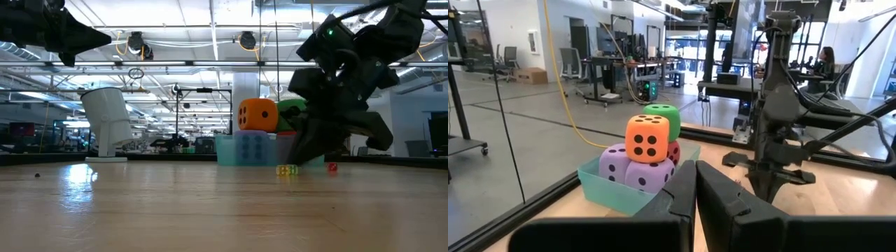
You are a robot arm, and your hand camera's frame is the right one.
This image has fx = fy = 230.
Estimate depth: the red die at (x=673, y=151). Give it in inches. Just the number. 19.4
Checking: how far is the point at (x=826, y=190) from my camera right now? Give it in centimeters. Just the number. 54.5
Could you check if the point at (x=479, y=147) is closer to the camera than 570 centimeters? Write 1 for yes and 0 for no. 1
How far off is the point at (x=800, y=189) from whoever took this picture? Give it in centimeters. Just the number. 54.6
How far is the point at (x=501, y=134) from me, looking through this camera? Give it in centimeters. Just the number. 280.7
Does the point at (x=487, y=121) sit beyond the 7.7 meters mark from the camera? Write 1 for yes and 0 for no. 0
